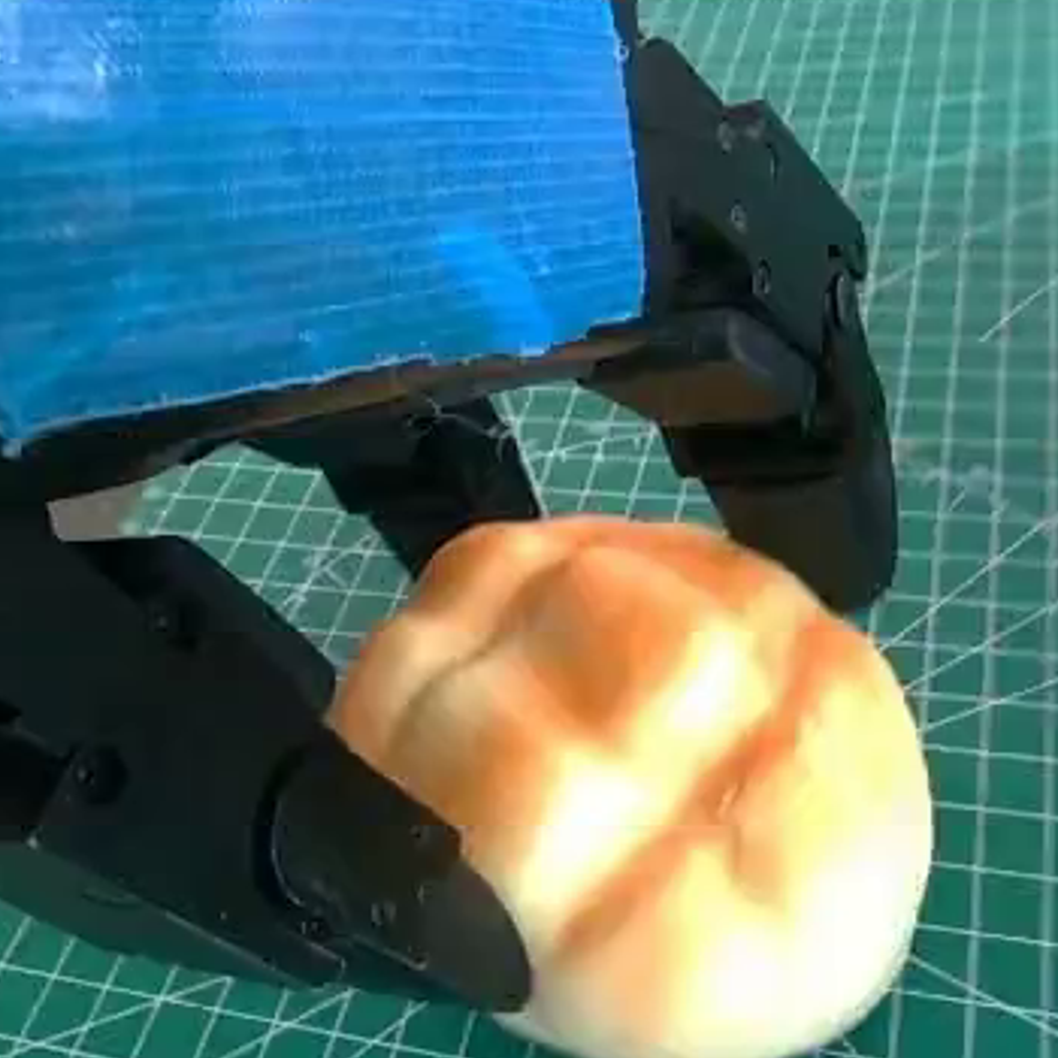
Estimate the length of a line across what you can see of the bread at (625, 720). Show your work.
Real size: about 6.9 cm
Endpoints: (511, 525), (814, 1044)
Size in pixels = sqrt((814 - 511)^2 + (1044 - 525)^2) = 601 px
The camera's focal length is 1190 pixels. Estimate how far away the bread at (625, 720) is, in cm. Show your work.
Depth = focal length * real size / size in pixels = 1190 * 6.9 / 601 = 13.7 cm
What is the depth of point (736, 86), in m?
0.326
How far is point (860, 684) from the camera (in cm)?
14.2
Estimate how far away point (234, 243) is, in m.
0.061
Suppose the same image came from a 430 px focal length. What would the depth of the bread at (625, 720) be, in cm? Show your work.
Depth = focal length * real size / size in pixels = 430 * 6.9 / 601 = 4.9 cm
